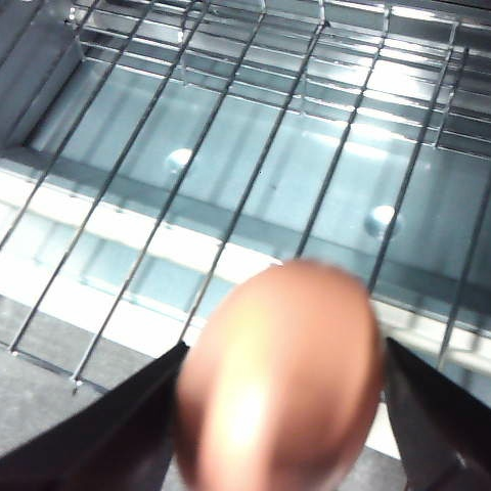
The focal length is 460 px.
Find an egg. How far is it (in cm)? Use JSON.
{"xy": [279, 386], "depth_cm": 9.0}
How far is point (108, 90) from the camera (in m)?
0.250
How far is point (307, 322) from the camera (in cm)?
9.8
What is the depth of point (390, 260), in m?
0.192
